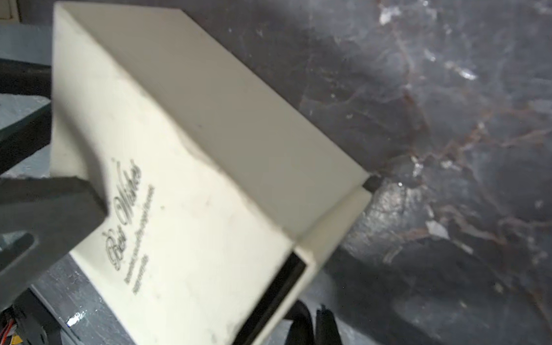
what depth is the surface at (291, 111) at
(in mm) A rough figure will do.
~91 mm
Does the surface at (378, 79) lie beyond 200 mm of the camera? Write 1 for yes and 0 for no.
0
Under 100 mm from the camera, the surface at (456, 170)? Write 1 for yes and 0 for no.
1
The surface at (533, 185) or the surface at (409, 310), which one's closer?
the surface at (533, 185)
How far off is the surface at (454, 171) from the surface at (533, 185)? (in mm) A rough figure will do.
~15 mm
